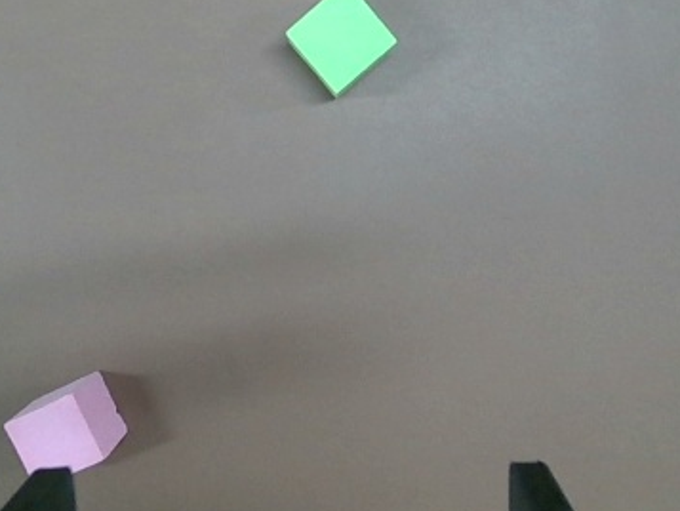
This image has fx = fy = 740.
With the gripper opened to 2 in, will the green block fit between the fingers?
A: No
B: Yes

A

Range to the small matte purple foam cube?
A: 22.2 in
B: 33.8 in
C: 14.6 in

A

Distance of the green block from the lens?
A: 21.7 in
B: 43.3 in

A

